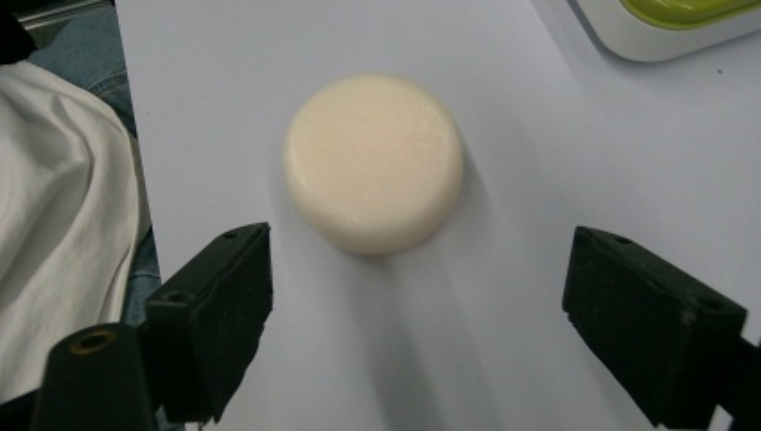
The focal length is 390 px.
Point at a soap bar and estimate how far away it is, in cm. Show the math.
Pixel: (376, 162)
Edges: (374, 74), (374, 254)
Span in the image = 254 − 74 = 180 px
Physical span ≈ 6.7 cm
Depth = focal length × physical span / span in the image = 390 × 6.7 / 180 = 14.5 cm
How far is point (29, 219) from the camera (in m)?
0.23
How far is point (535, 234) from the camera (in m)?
0.16
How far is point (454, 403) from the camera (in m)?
0.14
